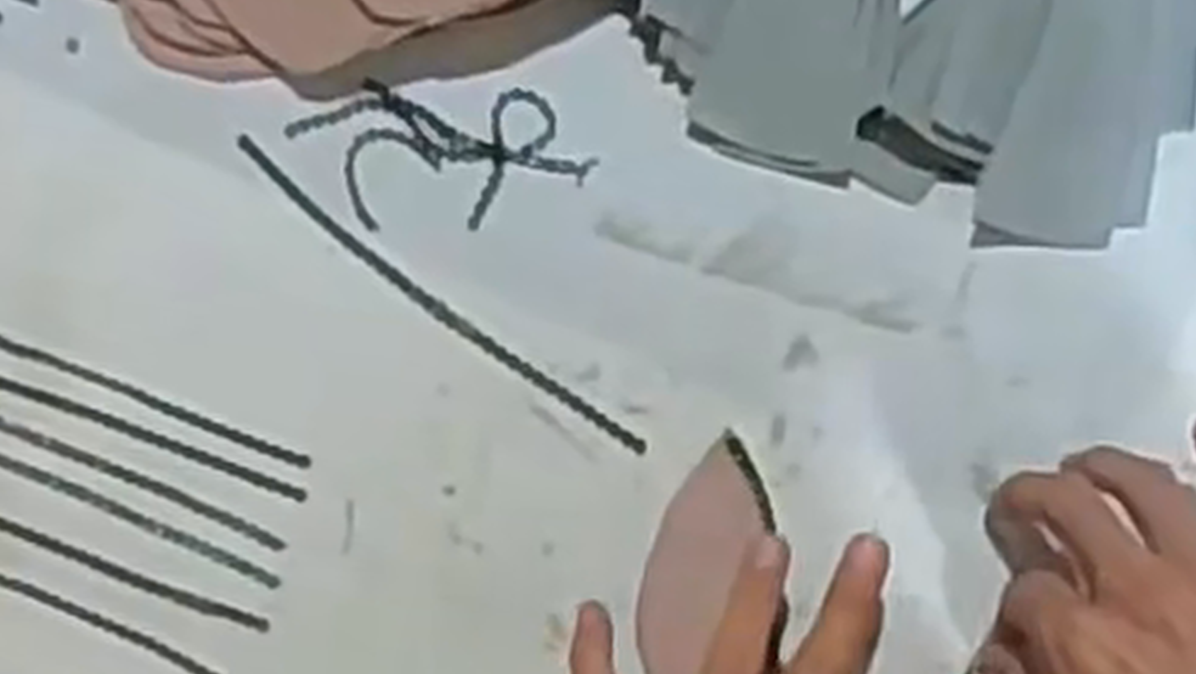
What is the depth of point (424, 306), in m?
0.659
